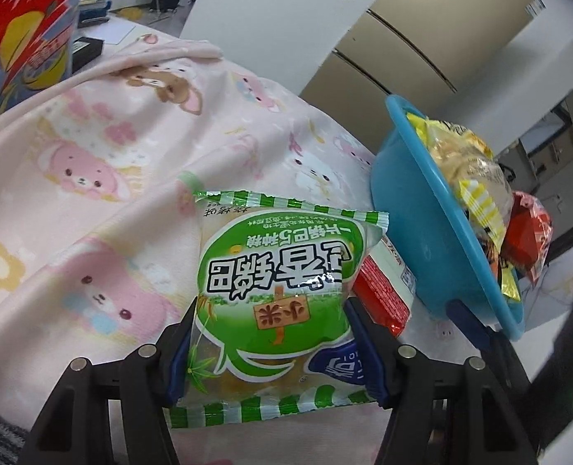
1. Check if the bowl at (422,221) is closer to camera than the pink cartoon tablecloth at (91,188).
no
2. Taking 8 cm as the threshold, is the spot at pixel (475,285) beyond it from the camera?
yes
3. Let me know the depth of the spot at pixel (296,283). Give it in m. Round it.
0.09
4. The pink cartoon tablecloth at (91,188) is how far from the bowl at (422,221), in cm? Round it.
25
